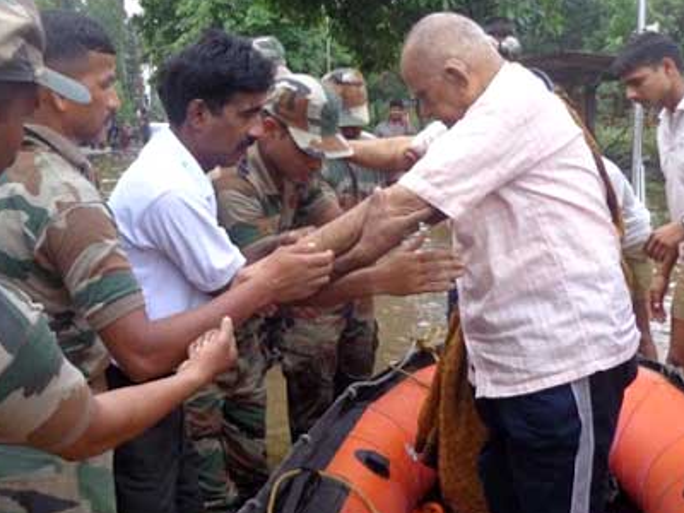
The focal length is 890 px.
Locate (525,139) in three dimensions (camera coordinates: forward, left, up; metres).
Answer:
(2.10, -0.42, 0.27)

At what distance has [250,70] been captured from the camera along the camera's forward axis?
246cm

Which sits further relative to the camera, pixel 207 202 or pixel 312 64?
pixel 312 64

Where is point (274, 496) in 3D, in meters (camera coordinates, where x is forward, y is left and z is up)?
(2.65, 0.20, -0.71)

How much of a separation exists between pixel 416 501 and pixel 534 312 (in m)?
1.33

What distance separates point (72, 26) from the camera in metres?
2.08

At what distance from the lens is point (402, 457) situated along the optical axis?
3279 mm

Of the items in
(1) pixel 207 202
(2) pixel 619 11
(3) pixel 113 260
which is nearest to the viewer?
(3) pixel 113 260

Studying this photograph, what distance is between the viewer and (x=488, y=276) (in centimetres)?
224

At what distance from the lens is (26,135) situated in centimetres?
188

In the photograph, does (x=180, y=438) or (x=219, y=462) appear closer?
(x=180, y=438)

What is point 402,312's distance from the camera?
25.9ft

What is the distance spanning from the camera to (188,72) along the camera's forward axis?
8.12 ft

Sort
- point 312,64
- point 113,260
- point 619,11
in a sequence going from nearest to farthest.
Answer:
point 113,260, point 312,64, point 619,11

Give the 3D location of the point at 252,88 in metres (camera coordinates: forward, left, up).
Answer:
(2.48, 0.25, 0.47)

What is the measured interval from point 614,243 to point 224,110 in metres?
1.10

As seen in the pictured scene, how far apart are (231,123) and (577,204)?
0.96 metres

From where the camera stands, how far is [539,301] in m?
2.18

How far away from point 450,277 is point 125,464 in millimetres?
985

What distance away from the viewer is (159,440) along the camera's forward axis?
7.69 feet

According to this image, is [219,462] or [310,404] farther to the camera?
[310,404]

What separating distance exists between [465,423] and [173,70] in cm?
143

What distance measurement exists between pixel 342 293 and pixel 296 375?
1456mm
